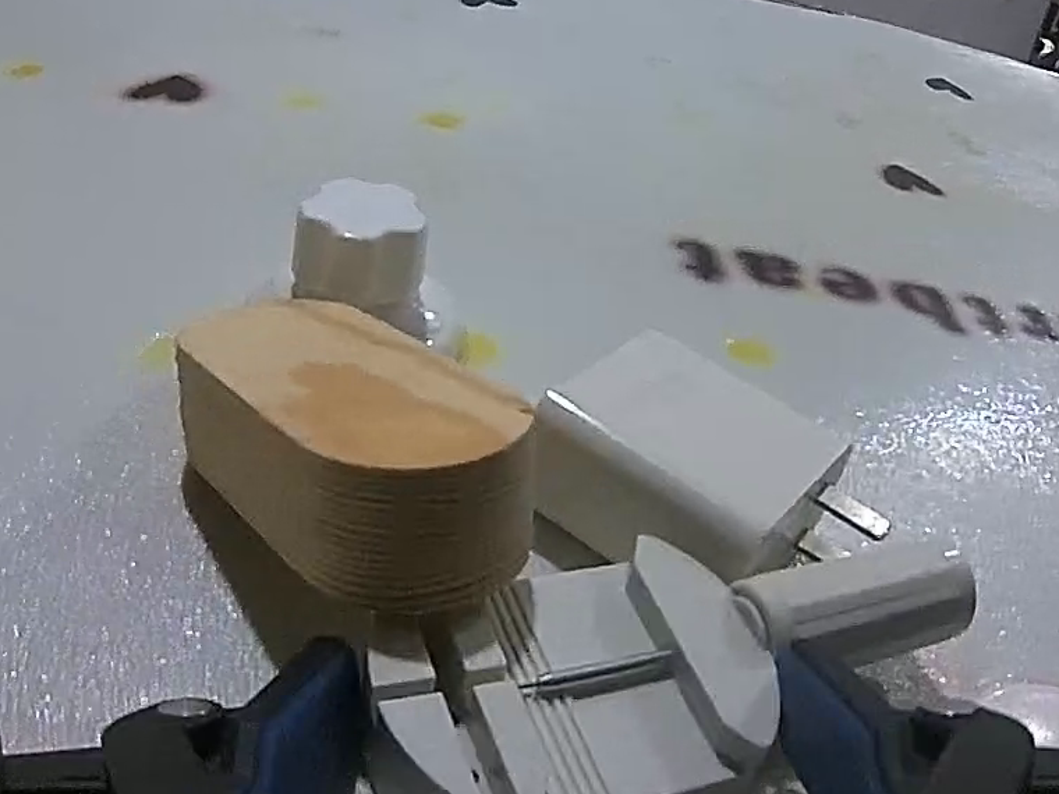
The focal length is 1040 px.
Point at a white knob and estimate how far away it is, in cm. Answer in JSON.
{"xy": [364, 243], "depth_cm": 21.0}
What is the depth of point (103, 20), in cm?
37.9
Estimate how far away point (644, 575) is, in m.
0.154
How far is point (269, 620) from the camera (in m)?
0.172
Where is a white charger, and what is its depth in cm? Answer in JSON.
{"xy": [686, 454], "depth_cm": 18.6}
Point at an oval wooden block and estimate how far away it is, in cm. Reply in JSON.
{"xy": [364, 463], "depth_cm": 13.5}
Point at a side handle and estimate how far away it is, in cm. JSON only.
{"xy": [864, 601], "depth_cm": 15.9}
